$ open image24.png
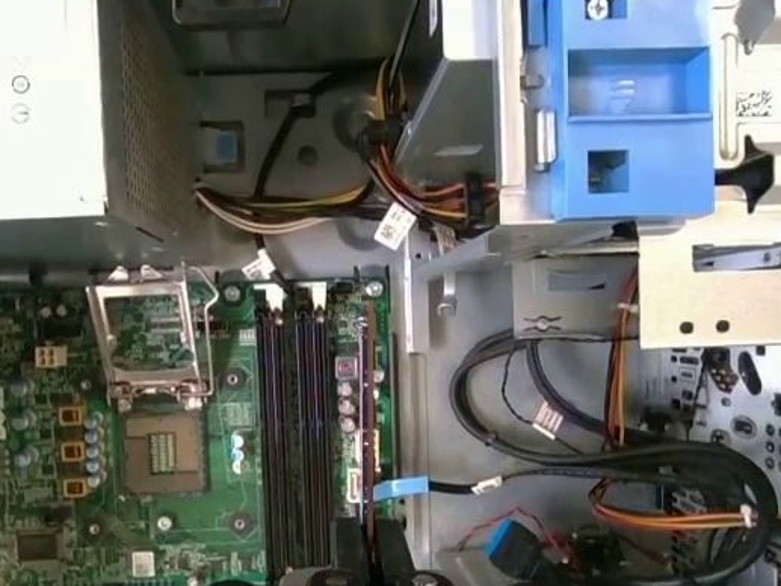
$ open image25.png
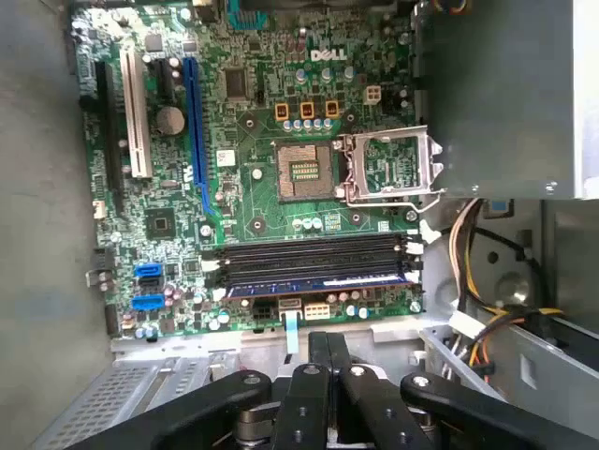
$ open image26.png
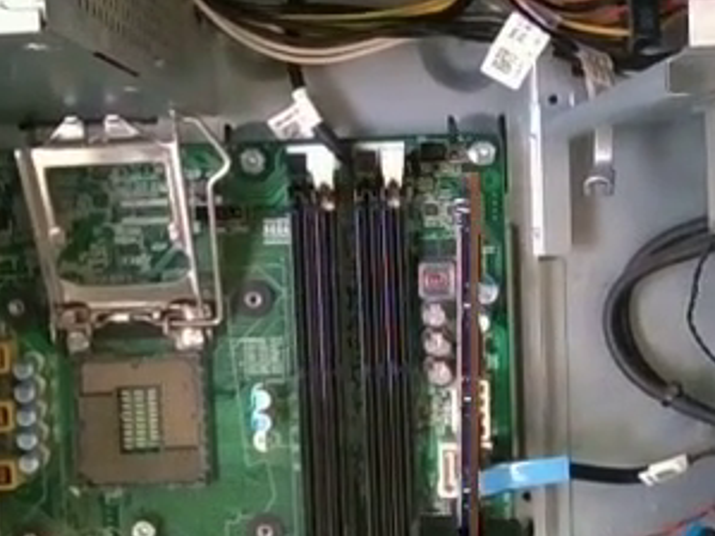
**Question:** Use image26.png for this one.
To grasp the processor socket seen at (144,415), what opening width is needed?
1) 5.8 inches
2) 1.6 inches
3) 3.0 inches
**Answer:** 2) 1.6 inches

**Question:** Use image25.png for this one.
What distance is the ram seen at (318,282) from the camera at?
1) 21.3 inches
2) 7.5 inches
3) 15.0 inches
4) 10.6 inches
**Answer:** 4) 10.6 inches

